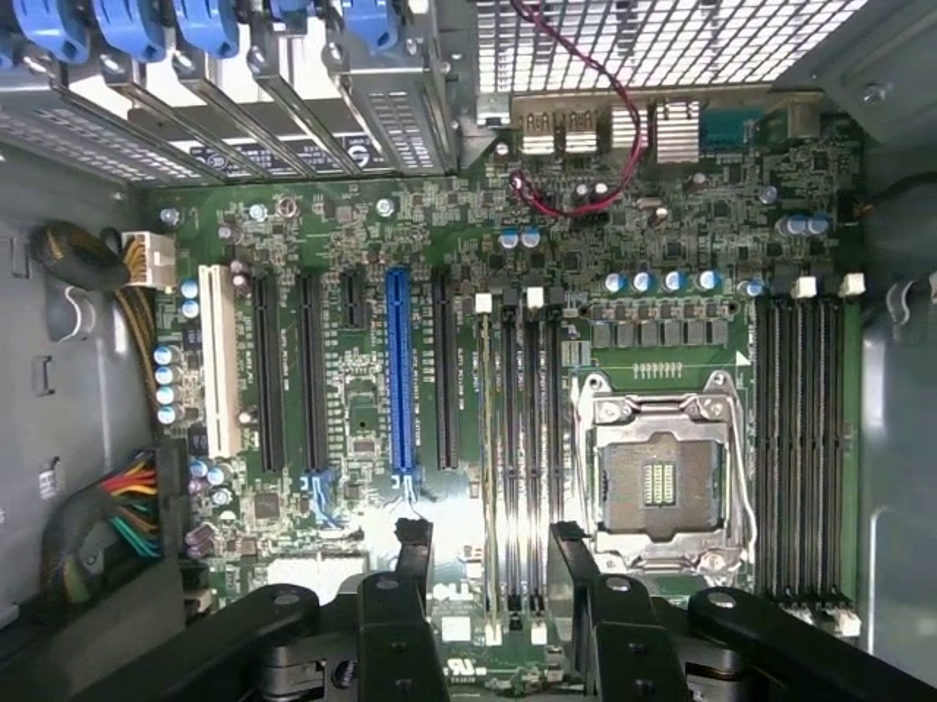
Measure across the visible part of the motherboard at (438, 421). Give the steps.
Physical size ≈ 30.9 cm
Edge pixels: (186, 439), (858, 393)
Size in the image = √((858 - 186)² + (439 - 393)²) = 674 px
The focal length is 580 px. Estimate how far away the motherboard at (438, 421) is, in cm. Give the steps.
Depth = focal length × physical size / size in the image = 580 × 30.9 / 674 = 26.6 cm
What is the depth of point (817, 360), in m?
0.255
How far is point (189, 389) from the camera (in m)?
0.269
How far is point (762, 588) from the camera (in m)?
0.262
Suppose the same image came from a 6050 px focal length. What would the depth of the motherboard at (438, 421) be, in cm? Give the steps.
Depth = focal length × physical size / size in the image = 6050 × 30.9 / 674 = 277.4 cm
